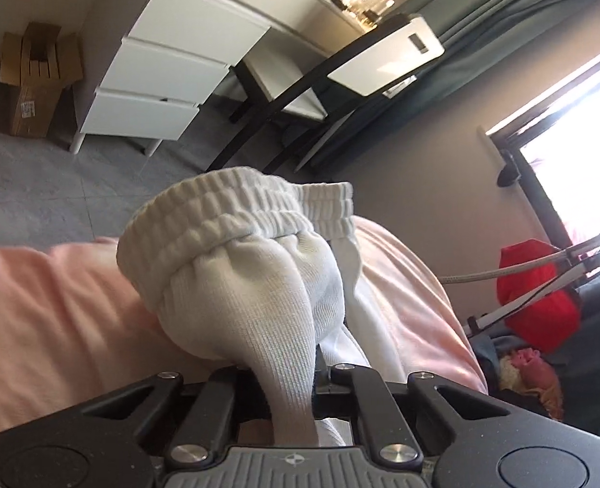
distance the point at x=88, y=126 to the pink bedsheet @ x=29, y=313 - 35.9 inches
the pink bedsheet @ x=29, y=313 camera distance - 6.6 inches
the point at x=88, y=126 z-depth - 34.1 inches
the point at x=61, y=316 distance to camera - 7.0 inches
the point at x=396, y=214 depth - 67.5 inches
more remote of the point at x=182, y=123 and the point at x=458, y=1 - The point at x=458, y=1
